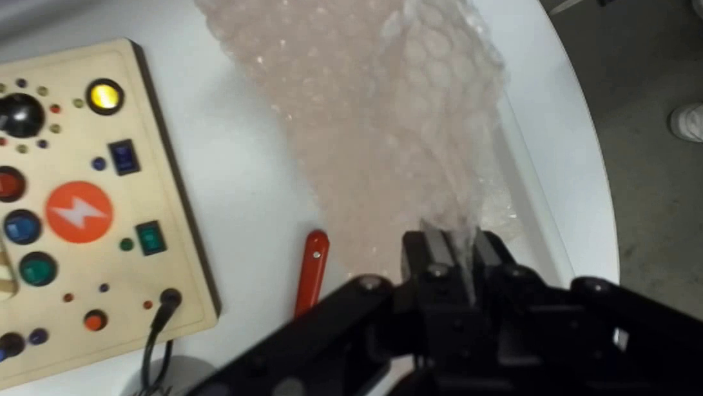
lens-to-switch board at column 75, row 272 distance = 0.32 metres.
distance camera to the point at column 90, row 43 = 0.32 metres.
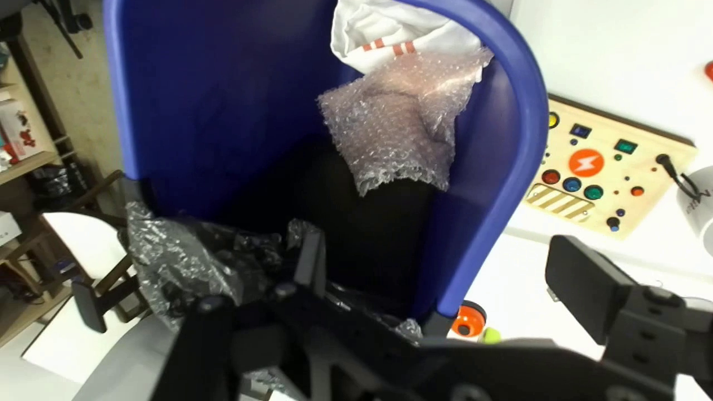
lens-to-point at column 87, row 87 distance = 2.04 metres.
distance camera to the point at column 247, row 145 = 0.48 metres.
